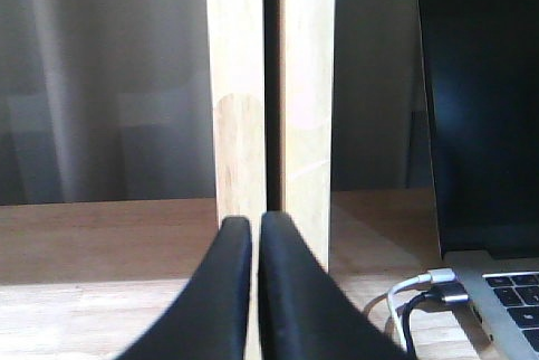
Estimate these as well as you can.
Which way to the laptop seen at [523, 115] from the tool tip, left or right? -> right
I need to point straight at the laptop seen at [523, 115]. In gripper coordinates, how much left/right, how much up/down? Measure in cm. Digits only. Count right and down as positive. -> (21.2, 8.8)
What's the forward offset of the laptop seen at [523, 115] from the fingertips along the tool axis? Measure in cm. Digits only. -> 29.5
